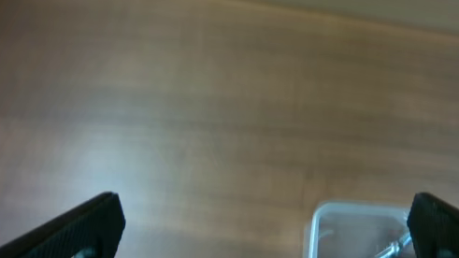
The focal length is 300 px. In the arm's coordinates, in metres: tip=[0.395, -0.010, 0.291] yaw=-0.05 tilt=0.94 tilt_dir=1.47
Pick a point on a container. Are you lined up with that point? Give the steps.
Container: pixel (354, 229)
Where the gripper would land if it went straight down: (247, 243)
Error right in the picture: about 0.135 m
Error up in the picture: about 0.019 m
Picture right, in the arm's axes = (cos(yaw), sin(yaw)) = (cos(-0.05), sin(-0.05)) = (0.999, -0.050)
Picture up, in the arm's axes = (-sin(yaw), cos(yaw)) = (0.050, 0.999)
Move = error right * picture right + error up * picture up = 0.135 * (0.999, -0.050) + 0.019 * (0.050, 0.999) = (0.136, 0.012) m
New position = tip + move = (0.395, -0.010) + (0.136, 0.012) = (0.531, 0.002) m
Distance to move = sqrt(0.136^2 + 0.012^2) = 0.137 m
Lined up (within 0.02 m)? 0.137 >= 0.02, so no
